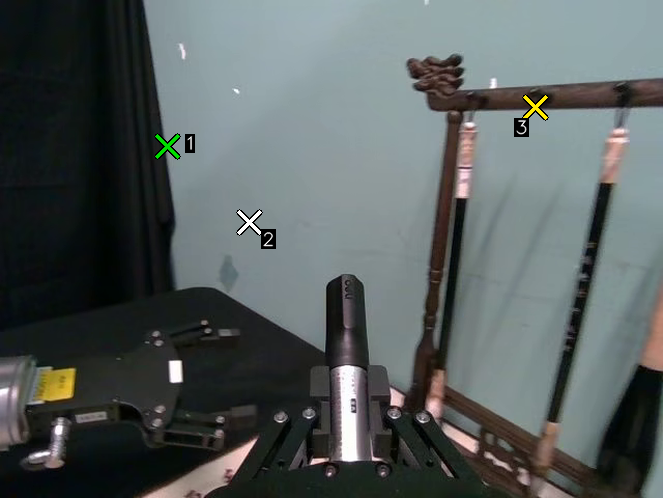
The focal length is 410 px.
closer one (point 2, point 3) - point 3
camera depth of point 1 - 88.1cm
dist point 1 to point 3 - 80.5cm
